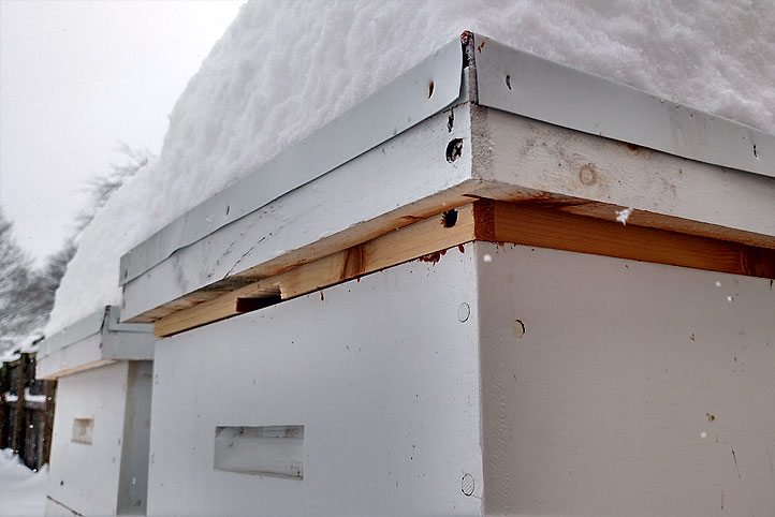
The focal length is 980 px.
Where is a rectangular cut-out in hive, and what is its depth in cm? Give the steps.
Position in the image: (261, 451)
Edge pixels: (215, 447), (303, 453)
Size in the image = √((303 - 215)² + (453 - 447)²) = 88 px
True size ≈ 9.6 cm
Depth = focal length × true size / size in the image = 980 × 9.6 / 88 = 106.9 cm
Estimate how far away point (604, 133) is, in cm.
80.4
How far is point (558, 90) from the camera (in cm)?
78.8
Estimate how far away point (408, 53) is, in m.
0.849
